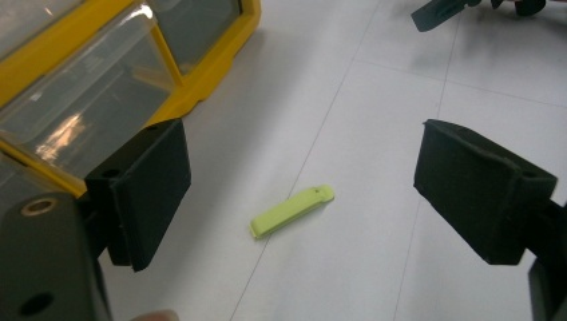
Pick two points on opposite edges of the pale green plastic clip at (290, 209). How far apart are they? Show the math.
Physical span: about 6.7 cm
Edges: (252, 231), (330, 187)
Span in the image = sqrt((330 - 252)^2 + (231 - 187)^2) = 90 px
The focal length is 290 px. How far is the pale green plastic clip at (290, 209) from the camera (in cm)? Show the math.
Distance from the camera = focal length * physical span / span in the image = 290 * 6.7 / 90 = 21.6 cm
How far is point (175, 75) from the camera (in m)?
0.250
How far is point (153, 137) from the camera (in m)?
0.086
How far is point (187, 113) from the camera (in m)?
0.277
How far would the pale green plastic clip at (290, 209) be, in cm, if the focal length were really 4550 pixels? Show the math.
Distance from the camera = focal length * physical span / span in the image = 4550 * 6.7 / 90 = 338.7 cm
